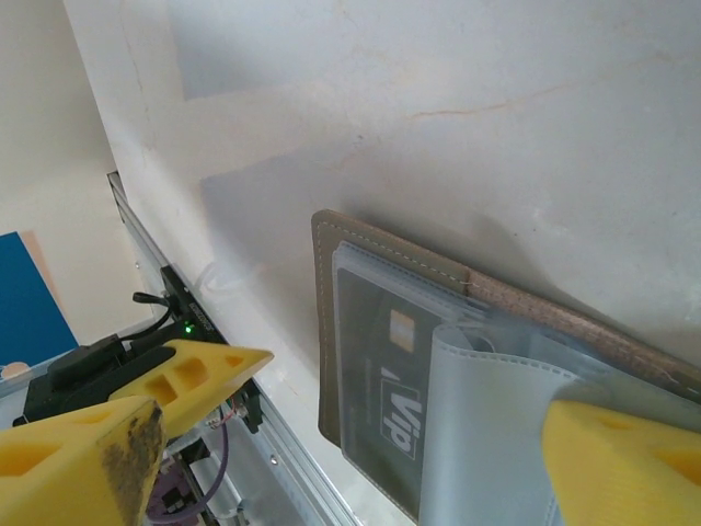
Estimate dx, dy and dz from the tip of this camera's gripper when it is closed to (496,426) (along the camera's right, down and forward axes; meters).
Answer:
(0.032, 0.003, 0.003)

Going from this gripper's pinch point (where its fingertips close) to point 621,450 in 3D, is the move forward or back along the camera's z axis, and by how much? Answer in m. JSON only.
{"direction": "back", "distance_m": 0.025}

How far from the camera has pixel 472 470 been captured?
0.105 meters

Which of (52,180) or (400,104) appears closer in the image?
(400,104)

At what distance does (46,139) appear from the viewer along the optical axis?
0.515 m

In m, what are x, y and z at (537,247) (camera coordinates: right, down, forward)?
(0.040, -0.003, 0.090)

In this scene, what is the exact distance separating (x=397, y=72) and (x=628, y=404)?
0.087 meters

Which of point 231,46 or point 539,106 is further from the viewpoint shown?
point 231,46

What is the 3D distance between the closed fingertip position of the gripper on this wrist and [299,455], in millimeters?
243

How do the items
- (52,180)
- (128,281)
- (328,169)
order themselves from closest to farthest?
(328,169), (52,180), (128,281)

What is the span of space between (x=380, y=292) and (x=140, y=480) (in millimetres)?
75

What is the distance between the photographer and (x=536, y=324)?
0.096 metres

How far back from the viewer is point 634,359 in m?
0.081

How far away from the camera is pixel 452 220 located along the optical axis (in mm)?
106

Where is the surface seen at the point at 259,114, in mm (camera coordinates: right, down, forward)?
(-35, -58, 168)

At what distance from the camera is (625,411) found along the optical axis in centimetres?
8.3

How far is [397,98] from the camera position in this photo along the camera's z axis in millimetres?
106

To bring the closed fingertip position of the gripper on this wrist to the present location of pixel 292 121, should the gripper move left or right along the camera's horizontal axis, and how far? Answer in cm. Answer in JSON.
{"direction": "left", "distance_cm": 2.1}

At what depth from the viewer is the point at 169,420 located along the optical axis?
152 millimetres

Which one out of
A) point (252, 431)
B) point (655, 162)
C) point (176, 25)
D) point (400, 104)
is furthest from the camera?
point (252, 431)

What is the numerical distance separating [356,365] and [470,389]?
64mm

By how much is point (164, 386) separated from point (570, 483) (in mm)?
137

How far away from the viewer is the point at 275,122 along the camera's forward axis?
159mm

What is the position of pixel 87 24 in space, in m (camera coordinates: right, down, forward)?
(-0.217, -0.198, 0.354)

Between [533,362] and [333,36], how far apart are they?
96 millimetres

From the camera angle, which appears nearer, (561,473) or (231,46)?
(561,473)

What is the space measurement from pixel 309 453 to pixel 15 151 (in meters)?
0.498
